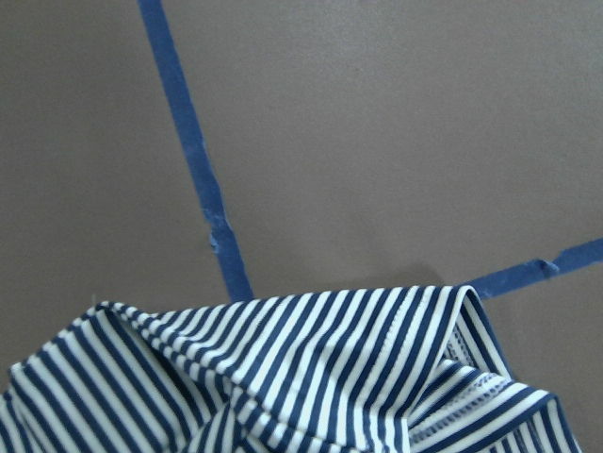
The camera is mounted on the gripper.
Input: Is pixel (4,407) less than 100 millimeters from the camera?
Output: no
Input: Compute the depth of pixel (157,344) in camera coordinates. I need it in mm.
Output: 166
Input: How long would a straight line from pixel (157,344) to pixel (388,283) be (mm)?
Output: 96
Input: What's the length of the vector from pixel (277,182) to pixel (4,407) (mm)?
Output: 138
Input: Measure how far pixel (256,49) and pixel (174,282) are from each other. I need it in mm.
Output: 107
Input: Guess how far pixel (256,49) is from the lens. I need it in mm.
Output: 192
